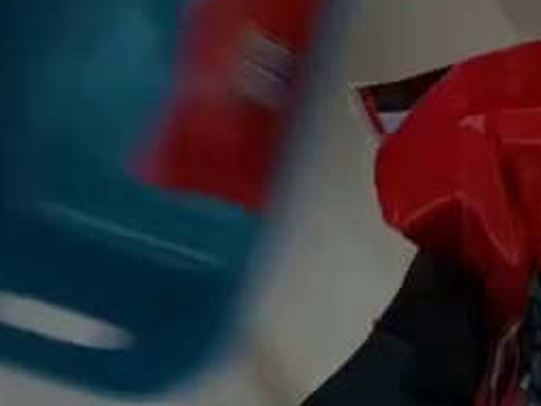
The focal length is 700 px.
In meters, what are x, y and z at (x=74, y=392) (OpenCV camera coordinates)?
(-0.062, 0.061, 0.253)

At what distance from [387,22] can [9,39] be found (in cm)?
11.2

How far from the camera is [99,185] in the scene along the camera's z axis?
0.754 ft

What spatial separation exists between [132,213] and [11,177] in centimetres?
3.8

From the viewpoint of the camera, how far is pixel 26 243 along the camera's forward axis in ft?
0.791

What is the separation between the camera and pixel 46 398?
0.256 meters

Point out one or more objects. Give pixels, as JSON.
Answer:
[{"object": "red candy", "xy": [496, 153]}]

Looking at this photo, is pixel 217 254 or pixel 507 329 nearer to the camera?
pixel 507 329

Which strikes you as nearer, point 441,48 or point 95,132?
point 441,48

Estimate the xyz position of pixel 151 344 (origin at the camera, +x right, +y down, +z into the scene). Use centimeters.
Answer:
(-3.6, 4.5, 24.2)

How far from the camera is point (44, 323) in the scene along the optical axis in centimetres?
24.8

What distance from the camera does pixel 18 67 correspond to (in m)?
0.225

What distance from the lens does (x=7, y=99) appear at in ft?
0.751

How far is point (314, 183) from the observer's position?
214 mm

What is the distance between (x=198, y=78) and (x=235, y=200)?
1.51 inches

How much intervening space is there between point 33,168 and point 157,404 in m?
0.086

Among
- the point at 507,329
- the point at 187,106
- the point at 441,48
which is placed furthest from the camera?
the point at 187,106

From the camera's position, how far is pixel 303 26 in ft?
0.661
